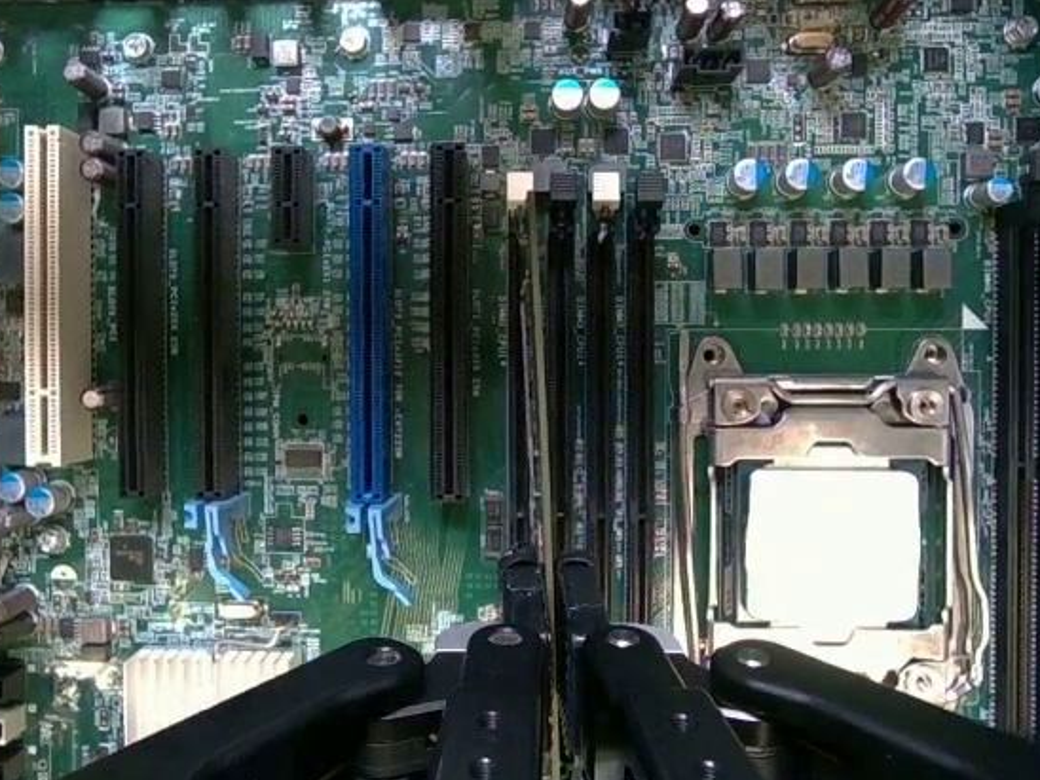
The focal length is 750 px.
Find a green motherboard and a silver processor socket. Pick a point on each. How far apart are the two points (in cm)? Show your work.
Green motherboard: pixel (308, 380), depth ≈ 19.9 cm
Silver processor socket: pixel (830, 541), depth ≈ 18.5 cm
Offset in the image plane ≈ 13.9 cm
Depth offset = 19.9 - 18.5 = 1.4 cm
Straight-line distance = √(offset in the image plane² + depth offset²) = √(13.9² + 1.4²) = 14.0 cm
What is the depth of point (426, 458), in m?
0.20
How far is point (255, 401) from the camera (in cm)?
20.0
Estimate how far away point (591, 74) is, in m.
0.20
